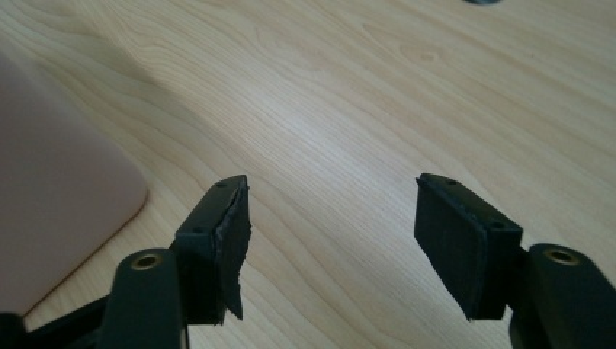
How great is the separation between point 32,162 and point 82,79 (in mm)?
167

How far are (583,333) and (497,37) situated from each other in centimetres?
26.2

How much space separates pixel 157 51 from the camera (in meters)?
0.273

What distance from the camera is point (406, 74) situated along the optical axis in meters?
0.238

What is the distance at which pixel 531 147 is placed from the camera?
8.01 inches

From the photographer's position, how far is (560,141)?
0.204 m

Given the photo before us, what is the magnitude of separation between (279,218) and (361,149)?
7.1cm

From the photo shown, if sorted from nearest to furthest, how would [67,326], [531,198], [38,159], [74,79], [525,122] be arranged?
[67,326], [38,159], [531,198], [525,122], [74,79]

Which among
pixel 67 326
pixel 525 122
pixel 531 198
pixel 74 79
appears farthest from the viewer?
pixel 74 79

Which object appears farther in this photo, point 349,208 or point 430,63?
point 430,63

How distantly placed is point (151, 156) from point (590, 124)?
0.300 metres

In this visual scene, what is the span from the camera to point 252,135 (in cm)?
22.5

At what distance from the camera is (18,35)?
0.300m

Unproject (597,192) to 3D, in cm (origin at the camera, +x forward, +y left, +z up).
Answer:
(18.7, -17.3, -1.1)

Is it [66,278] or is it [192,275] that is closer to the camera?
[192,275]

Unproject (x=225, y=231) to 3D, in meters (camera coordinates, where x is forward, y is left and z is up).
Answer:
(0.075, 0.019, -0.014)

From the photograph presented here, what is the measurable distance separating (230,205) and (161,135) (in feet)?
0.575

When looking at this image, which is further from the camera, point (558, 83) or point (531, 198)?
point (558, 83)

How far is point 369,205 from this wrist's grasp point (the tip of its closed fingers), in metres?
0.089

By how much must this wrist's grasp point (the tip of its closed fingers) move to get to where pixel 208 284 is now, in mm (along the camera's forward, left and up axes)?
(-42, 31, -18)

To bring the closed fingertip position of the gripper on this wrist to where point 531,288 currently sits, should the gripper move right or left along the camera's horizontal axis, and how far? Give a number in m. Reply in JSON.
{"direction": "right", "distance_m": 0.036}

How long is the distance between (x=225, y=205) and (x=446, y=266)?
0.061m

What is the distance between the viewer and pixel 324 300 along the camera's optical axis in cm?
17.3

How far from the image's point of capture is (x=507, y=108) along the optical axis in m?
0.218

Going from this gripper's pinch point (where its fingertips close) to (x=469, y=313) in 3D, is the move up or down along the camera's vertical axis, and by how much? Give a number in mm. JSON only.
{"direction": "down", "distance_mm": 26}

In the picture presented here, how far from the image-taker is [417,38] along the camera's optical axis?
0.254 meters

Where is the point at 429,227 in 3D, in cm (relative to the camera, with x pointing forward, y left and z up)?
(9.5, -3.7, -1.6)
